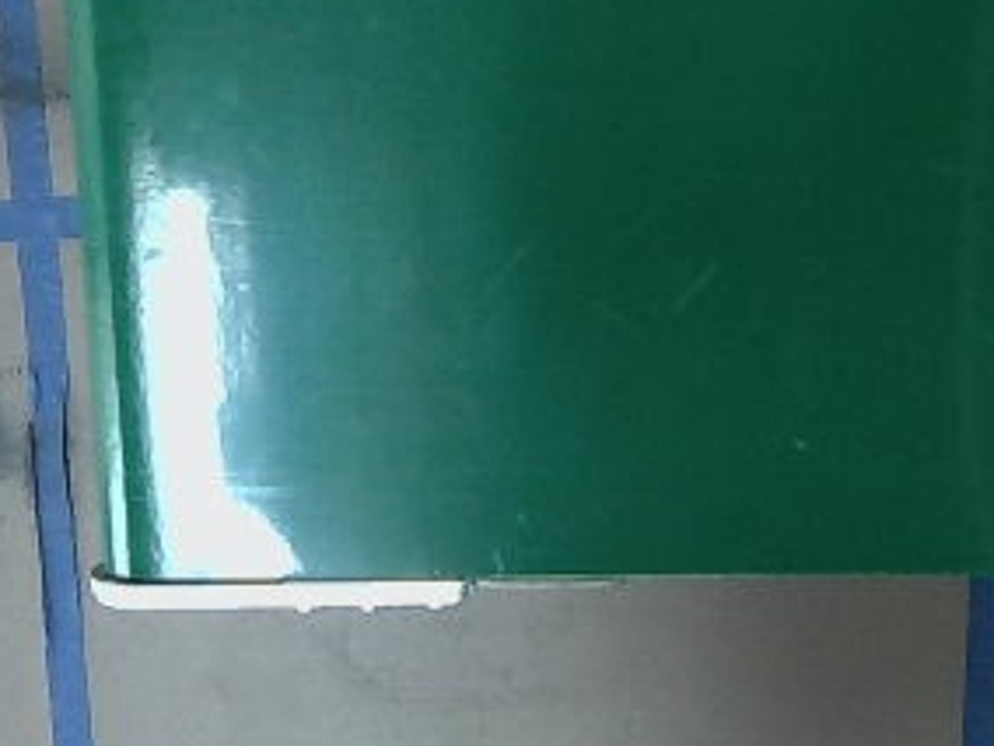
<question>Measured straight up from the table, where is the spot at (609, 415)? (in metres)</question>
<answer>0.067 meters</answer>
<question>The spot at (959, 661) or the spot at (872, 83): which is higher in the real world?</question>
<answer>The spot at (872, 83)</answer>
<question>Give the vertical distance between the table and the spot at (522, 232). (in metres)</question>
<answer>0.066 meters</answer>
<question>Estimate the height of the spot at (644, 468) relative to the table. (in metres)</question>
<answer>0.067 meters</answer>
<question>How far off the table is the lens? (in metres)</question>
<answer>0.402 meters</answer>
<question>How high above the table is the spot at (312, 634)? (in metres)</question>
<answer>0.000 meters</answer>
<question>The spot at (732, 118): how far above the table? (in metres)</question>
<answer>0.065 meters</answer>
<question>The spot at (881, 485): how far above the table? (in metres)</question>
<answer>0.066 meters</answer>
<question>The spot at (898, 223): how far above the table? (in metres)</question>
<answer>0.065 meters</answer>
